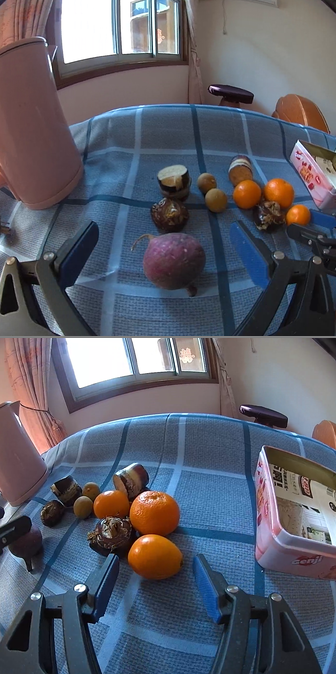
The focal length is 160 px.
- depth at pixel 232,410: 70 in
- depth at pixel 101,525: 5 in
- depth at pixel 139,547: 4 in
- depth at pixel 160,487: 8 in
- depth at pixel 120,494: 7 in
- depth at pixel 238,604: 2 in
- pixel 33,565 range from camera: 5 in
